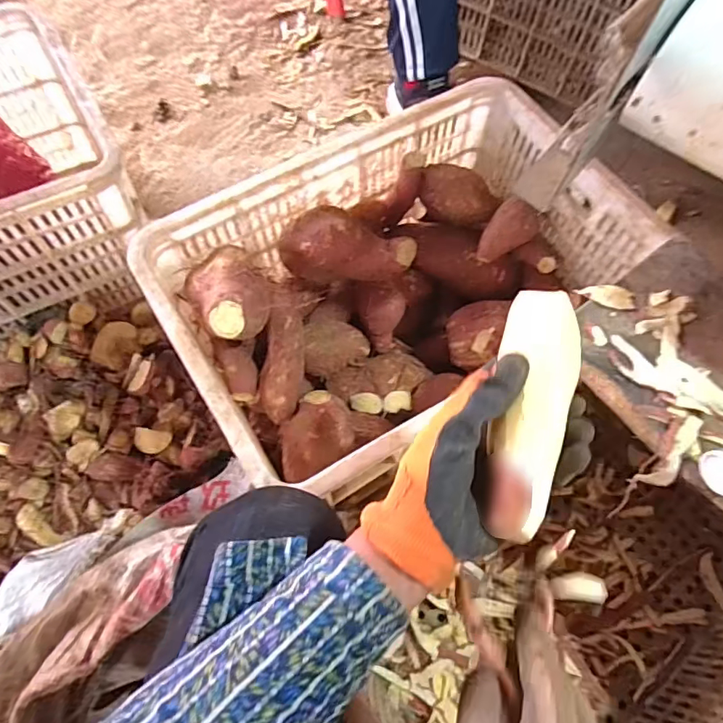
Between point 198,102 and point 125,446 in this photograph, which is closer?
point 125,446

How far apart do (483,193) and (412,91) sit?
1.045ft

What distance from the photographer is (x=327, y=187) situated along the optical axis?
659 millimetres

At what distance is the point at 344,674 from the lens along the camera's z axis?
26.5 centimetres

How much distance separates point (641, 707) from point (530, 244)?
603 millimetres

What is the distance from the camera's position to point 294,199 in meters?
0.648

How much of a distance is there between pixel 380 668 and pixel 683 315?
53.0 cm

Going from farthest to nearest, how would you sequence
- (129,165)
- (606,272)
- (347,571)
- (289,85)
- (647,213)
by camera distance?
(289,85) > (129,165) > (606,272) > (647,213) > (347,571)

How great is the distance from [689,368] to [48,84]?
100.2 cm

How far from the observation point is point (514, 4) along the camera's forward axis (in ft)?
2.928

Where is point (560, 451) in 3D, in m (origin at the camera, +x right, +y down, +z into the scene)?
(0.118, 0.053, 0.302)

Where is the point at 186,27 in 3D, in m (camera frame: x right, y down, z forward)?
(-0.390, -0.746, 1.134)

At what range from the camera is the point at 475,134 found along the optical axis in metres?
0.733

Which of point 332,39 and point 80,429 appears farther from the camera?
point 332,39

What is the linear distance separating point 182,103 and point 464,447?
103.0cm

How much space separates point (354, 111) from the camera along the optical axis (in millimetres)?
1013

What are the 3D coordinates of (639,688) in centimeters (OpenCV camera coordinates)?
(34.0, 40.0, 62.2)

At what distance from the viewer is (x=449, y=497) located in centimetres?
28.0

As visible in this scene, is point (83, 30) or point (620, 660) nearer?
point (620, 660)

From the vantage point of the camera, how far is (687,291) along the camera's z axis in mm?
529

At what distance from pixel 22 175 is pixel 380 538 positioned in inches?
29.54

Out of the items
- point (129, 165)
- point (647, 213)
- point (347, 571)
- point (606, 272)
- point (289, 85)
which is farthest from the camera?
point (289, 85)

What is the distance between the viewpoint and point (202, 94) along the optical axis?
3.407 feet
